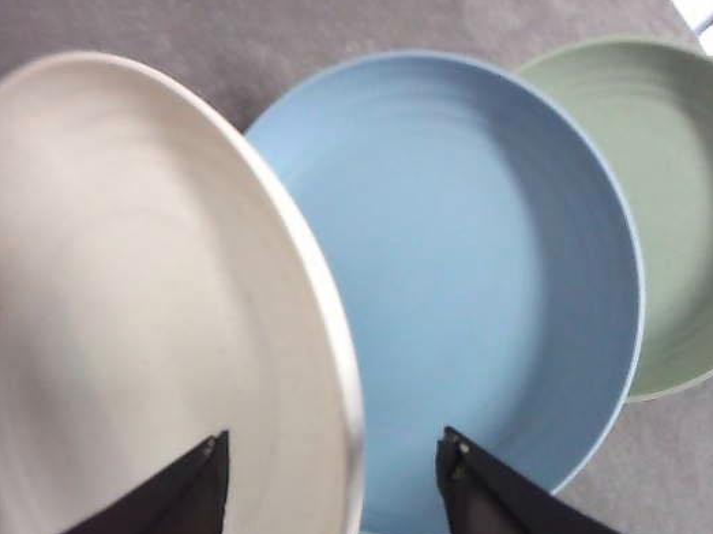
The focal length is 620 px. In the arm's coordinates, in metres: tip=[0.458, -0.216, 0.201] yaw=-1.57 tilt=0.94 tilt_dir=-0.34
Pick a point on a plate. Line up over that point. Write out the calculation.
Plate: pixel (122, 299)
Spot straight below the gripper: (258, 504)
Error right in the image: about -0.045 m
Error up in the image: about 0.072 m
Image right, in the arm's axes = (cos(yaw), sin(yaw)) = (cos(-1.57), sin(-1.57)) = (0.001, -1.000)
Image up, in the arm's axes = (-sin(yaw), cos(yaw)) = (1.000, 0.001)
Move = error right * image right + error up * image up = -0.045 * (0.001, -1.000) + 0.072 * (1.000, 0.001) = (0.072, 0.045) m
New position = tip + move = (0.458, -0.216) + (0.072, 0.045) = (0.530, -0.171) m
Length of the move = sqrt(0.072^2 + 0.045^2) = 0.085 m
Lined up before the move (within 0.02 m)? 0.085 >= 0.02, so no
